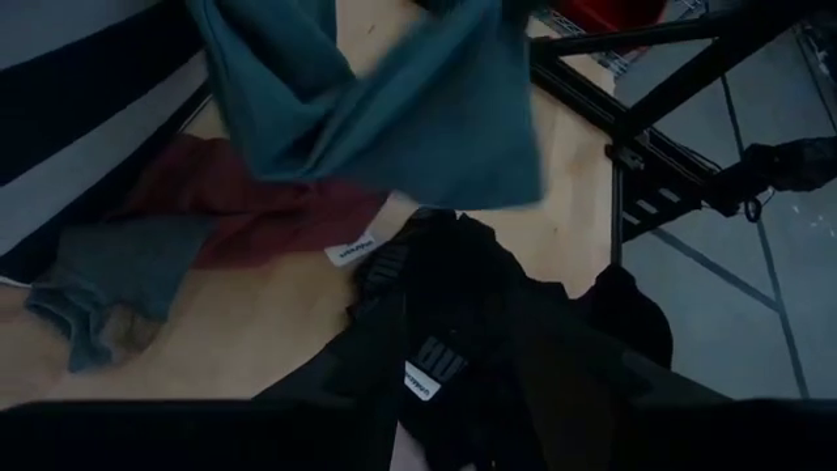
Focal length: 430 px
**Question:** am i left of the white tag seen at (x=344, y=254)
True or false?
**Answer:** false

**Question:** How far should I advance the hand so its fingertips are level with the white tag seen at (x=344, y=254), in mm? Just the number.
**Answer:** 269

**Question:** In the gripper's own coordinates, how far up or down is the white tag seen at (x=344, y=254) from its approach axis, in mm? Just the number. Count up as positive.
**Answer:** -92

